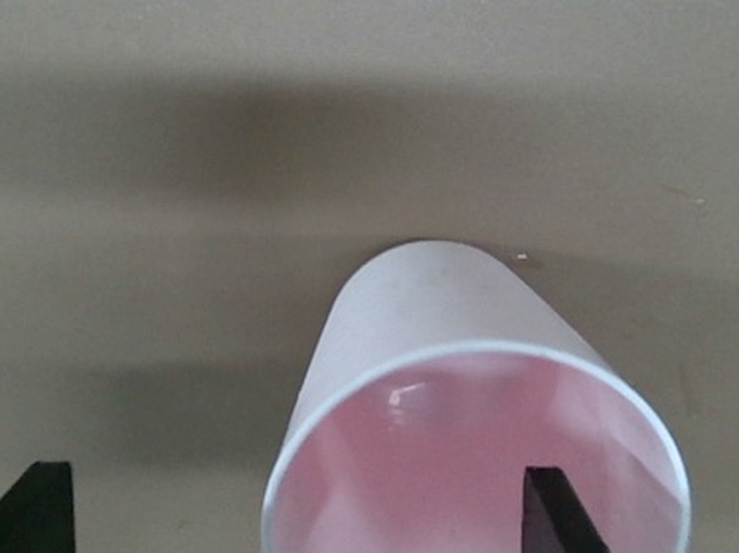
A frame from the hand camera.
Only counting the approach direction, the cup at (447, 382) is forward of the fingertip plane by 5.2 centimeters.
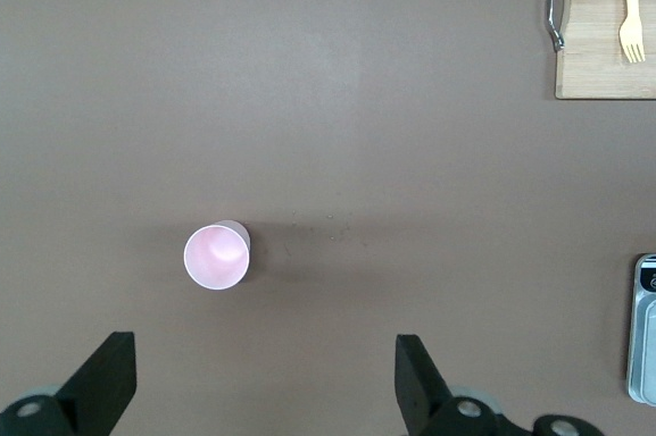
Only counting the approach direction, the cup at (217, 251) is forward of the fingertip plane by 41.5 centimeters.
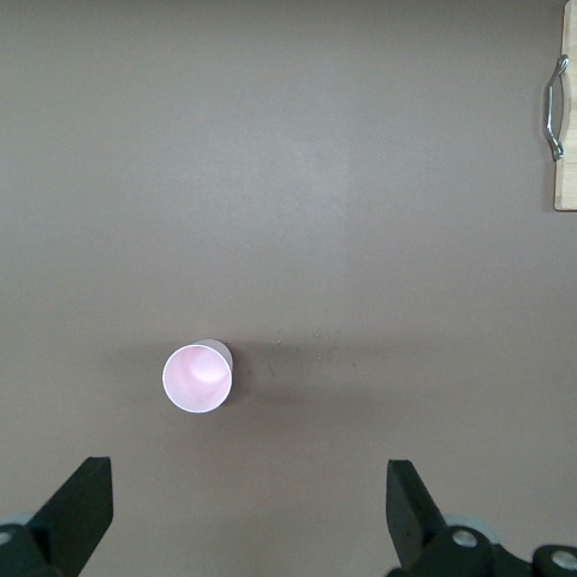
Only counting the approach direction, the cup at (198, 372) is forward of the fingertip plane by 41.5 centimeters.
